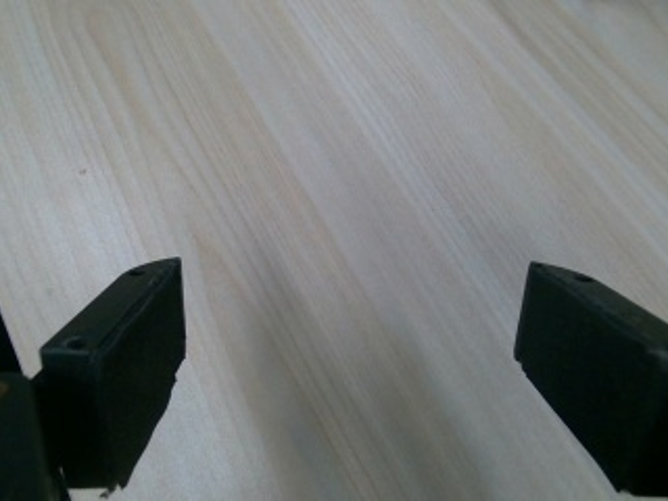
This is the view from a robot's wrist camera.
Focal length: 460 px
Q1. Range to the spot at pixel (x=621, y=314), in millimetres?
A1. 76

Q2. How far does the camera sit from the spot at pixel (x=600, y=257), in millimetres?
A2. 151

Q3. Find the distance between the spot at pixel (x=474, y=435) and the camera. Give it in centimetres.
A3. 13.8

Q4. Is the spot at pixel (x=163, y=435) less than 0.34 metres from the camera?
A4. yes

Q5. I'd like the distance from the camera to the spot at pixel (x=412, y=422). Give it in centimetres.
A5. 13.8

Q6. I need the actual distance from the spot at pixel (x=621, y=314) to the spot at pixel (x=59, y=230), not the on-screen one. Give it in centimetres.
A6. 16.0

